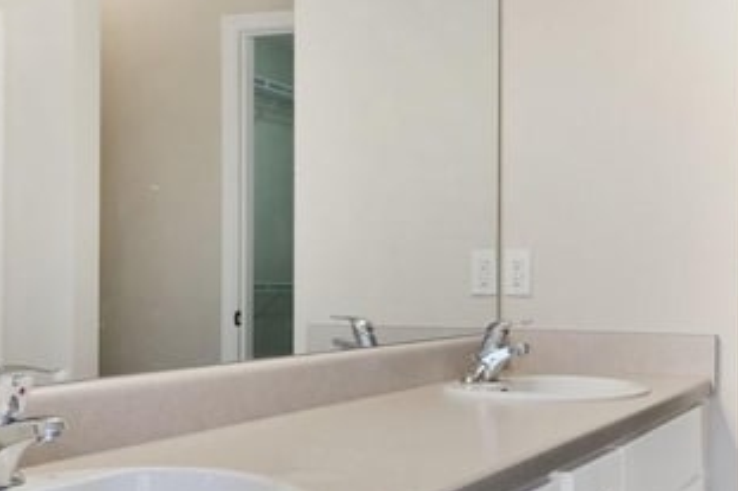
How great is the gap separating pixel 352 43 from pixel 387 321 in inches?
22.3

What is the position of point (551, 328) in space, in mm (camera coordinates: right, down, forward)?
(445, 202, 2676)

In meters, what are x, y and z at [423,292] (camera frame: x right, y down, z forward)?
(0.12, 0.11, 2.47)

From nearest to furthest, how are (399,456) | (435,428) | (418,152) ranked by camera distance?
(399,456) → (435,428) → (418,152)

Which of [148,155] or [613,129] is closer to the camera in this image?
[148,155]

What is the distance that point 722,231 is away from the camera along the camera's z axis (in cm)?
247

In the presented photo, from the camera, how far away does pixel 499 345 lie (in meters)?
2.38

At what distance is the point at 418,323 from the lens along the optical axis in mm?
2435

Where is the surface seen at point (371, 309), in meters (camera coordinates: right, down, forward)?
(0.01, 0.13, 2.26)

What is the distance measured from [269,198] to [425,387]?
1.98 feet

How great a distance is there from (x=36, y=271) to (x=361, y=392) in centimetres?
81

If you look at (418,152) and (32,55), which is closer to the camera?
(32,55)

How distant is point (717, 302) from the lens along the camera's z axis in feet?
8.12

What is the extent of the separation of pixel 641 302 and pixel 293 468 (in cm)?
144

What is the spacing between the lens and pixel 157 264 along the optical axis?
1.66 m

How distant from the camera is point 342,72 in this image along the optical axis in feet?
7.26

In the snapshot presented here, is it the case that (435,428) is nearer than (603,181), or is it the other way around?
(435,428)

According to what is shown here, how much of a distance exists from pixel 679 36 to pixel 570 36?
271 millimetres

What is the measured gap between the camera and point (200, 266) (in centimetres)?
176

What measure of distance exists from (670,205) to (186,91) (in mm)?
1266

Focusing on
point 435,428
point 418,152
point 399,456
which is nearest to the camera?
point 399,456

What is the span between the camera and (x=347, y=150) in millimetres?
2217

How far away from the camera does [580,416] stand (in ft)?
5.85
